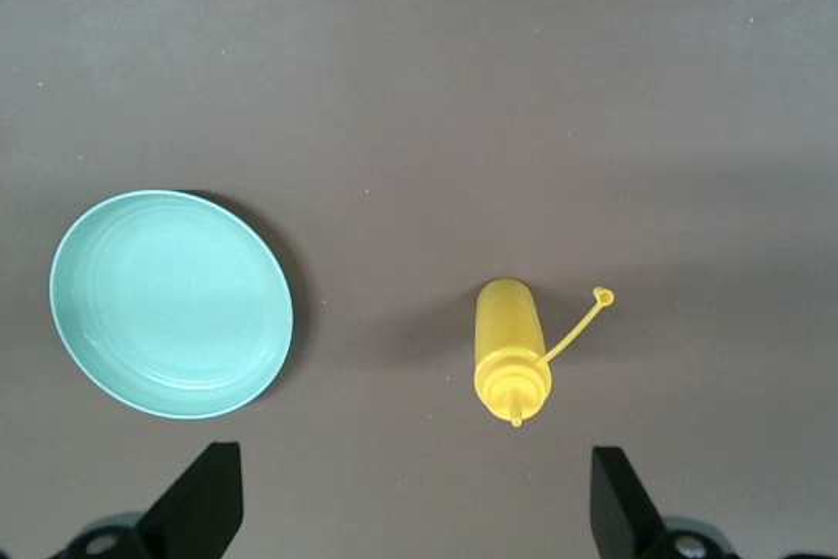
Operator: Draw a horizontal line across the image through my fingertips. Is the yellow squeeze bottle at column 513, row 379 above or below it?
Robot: The yellow squeeze bottle at column 513, row 379 appears above the fingertips in the image.
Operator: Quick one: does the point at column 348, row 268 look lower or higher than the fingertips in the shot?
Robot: In the shot, the point at column 348, row 268 appears higher than the fingertips.
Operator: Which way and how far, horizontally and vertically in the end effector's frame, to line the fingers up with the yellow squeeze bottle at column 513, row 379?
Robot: The sideways and vertical offset from the gripper's axis to the yellow squeeze bottle at column 513, row 379 is 1.7 in to the right and 1.7 in down.
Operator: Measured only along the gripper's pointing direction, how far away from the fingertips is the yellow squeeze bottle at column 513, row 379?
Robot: In the pointing direction, the distance still to close between the jaws and the yellow squeeze bottle at column 513, row 379 is 7.4 in.
